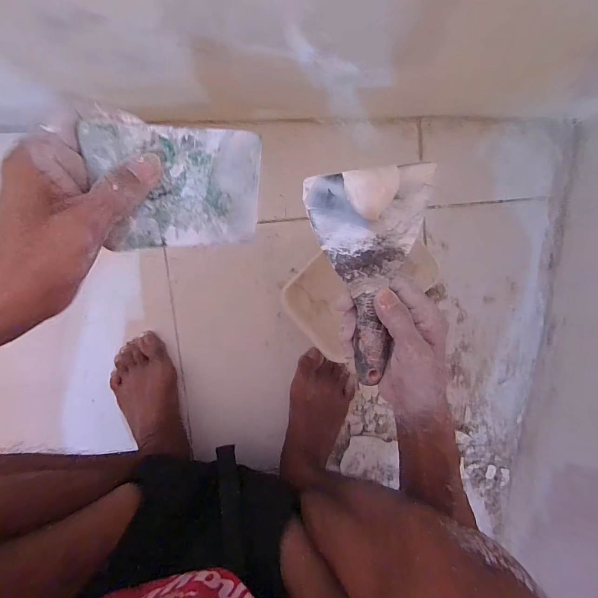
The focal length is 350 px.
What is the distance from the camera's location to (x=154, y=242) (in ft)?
0.801

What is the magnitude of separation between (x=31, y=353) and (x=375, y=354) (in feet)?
1.649

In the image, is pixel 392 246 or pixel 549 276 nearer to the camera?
pixel 392 246

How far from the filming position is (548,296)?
557 mm

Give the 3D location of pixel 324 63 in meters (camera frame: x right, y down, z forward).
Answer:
(0.027, -0.246, 0.363)

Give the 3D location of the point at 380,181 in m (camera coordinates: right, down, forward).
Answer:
(0.058, -0.083, 0.246)

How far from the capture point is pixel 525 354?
575mm

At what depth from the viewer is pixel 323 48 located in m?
0.340

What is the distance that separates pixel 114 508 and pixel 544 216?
693 mm

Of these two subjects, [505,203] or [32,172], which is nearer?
[32,172]

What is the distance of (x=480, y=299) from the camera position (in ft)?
1.838

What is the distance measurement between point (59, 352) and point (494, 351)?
0.694m

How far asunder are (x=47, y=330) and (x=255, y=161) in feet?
1.541

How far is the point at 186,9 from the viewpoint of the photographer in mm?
285

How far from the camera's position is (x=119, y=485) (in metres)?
0.346

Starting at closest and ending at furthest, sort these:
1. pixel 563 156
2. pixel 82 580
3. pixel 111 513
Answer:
pixel 82 580, pixel 111 513, pixel 563 156

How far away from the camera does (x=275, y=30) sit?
0.311 m

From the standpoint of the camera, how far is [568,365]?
1.686ft

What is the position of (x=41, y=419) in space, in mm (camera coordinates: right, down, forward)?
(-388, 181, 521)

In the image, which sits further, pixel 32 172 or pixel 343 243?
pixel 343 243

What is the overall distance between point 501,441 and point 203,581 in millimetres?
534

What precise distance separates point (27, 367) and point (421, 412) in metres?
0.545

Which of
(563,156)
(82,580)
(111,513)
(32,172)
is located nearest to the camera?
(32,172)
